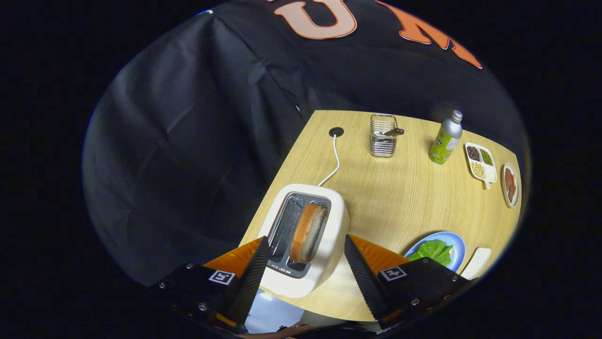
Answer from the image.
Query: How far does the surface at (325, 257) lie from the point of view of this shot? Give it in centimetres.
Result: Looks like 19 cm.
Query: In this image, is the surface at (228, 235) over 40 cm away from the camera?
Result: Yep.
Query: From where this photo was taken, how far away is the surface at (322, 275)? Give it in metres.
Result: I'd estimate 0.18 m.
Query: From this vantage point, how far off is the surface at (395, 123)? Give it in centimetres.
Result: 35 cm.
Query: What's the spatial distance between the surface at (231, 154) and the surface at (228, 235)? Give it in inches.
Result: roughly 20 in
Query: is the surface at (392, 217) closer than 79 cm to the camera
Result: Yep.
